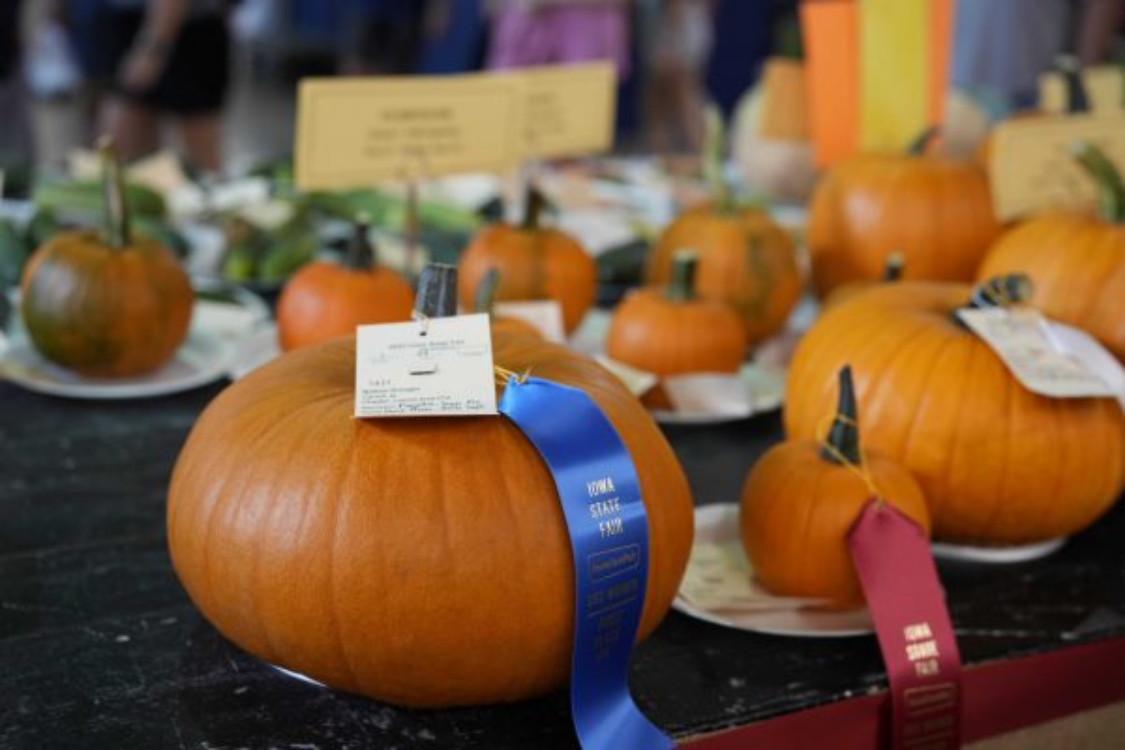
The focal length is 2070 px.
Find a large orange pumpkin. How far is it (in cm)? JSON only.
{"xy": [402, 533], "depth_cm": 103.3}
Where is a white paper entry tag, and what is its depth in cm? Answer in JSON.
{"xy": [1034, 353], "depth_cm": 124.8}
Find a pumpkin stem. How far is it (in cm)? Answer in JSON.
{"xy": [113, 195], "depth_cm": 141.2}
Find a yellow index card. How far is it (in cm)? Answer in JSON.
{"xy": [405, 128], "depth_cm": 158.1}
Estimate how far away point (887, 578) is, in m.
1.15
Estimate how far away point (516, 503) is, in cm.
104.6
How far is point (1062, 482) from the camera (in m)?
1.25
